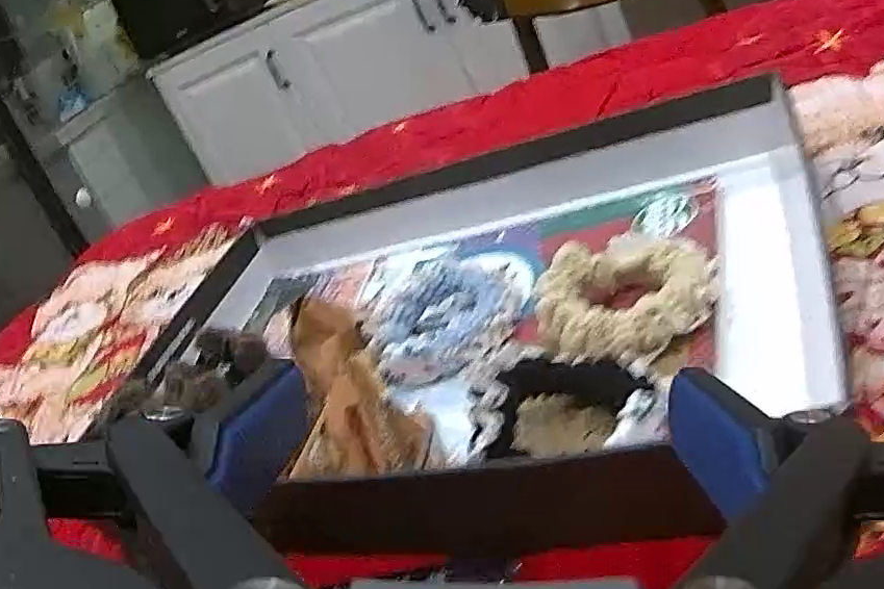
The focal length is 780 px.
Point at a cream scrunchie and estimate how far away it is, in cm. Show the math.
Position in the image: (576, 327)
Edges: (535, 297), (715, 297)
Size in the image = 715 - 535 = 180 px
Physical size ~ 6.8 cm
Depth = focal length * physical size / size in the image = 780 * 6.8 / 180 = 29.5 cm
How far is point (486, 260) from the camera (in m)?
0.379
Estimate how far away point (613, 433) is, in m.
0.234
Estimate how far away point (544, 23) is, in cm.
185.2
